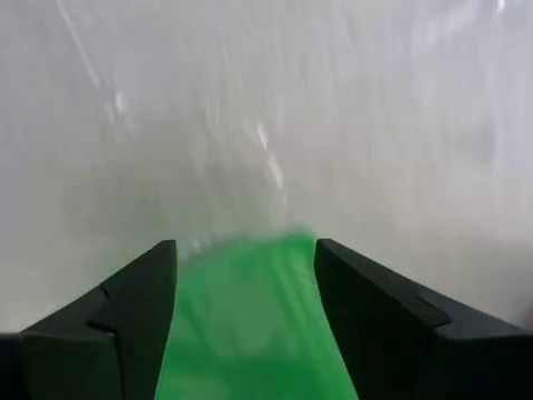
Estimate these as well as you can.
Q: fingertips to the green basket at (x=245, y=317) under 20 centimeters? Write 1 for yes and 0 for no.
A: 1
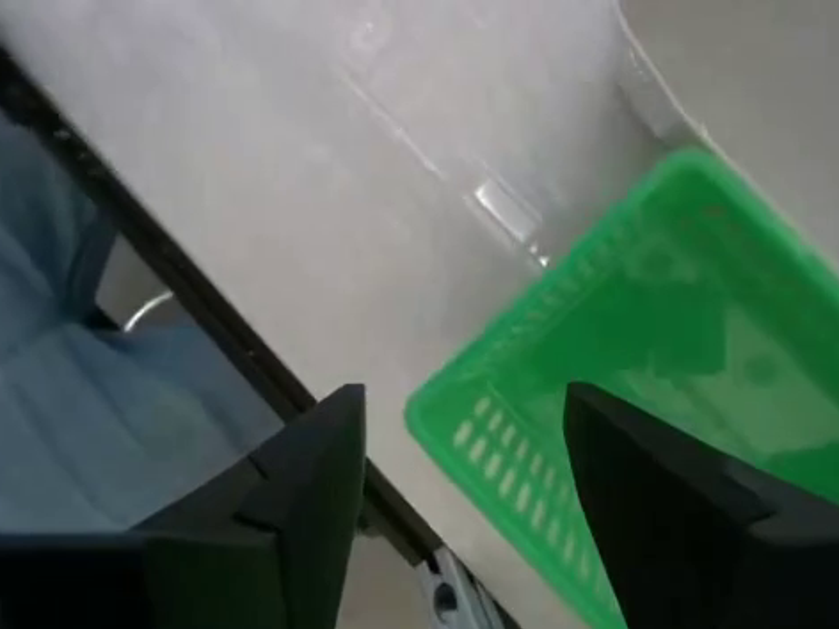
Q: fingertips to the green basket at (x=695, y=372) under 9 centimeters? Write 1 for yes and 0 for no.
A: 0
